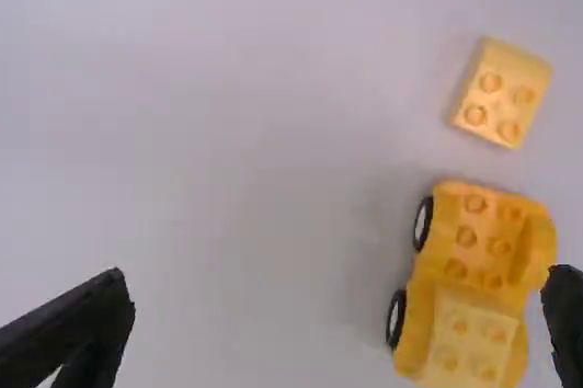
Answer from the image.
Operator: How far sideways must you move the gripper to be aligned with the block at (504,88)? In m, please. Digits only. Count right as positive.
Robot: 0.075
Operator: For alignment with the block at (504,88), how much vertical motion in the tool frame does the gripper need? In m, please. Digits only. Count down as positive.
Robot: -0.007
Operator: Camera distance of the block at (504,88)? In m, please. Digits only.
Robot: 0.192
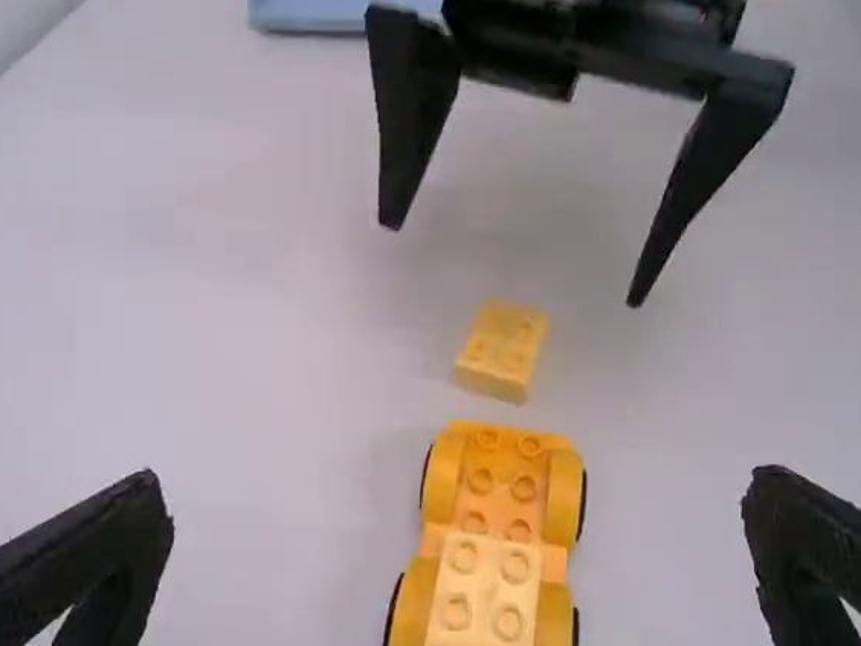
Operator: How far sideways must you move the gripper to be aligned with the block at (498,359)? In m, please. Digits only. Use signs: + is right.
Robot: 0.018
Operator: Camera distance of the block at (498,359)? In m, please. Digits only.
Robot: 0.256
